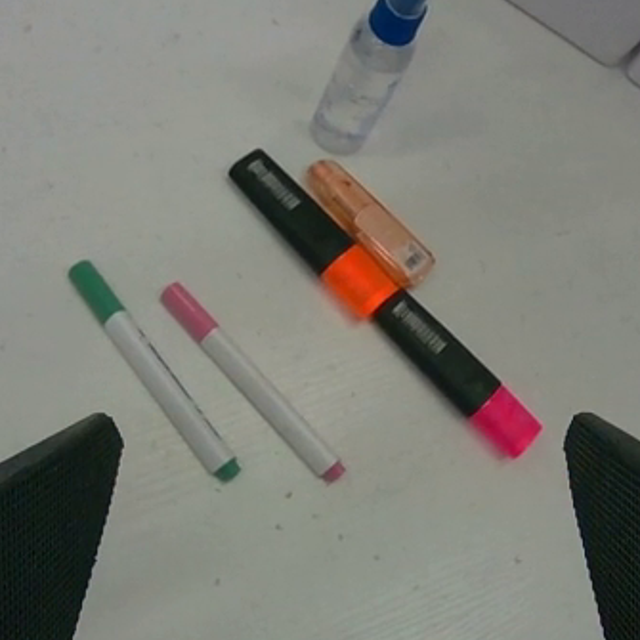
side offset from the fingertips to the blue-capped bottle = Right by 11 mm
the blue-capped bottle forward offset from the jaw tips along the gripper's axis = 248 mm
